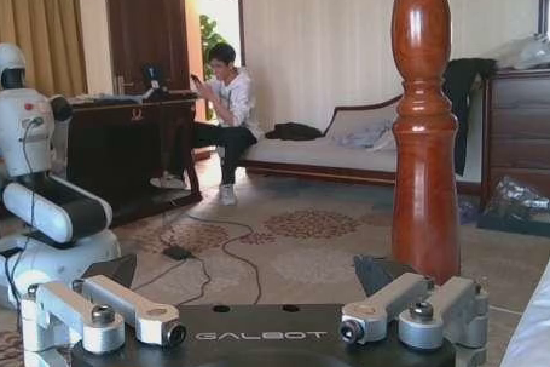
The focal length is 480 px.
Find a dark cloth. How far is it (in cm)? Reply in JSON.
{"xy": [297, 132], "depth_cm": 409.3}
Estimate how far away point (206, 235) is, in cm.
282.0
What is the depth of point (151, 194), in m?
3.431
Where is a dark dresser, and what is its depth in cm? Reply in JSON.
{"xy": [545, 114], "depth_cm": 270.9}
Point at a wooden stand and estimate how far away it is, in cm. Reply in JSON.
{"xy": [424, 128], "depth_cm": 66.6}
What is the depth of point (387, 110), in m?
3.634
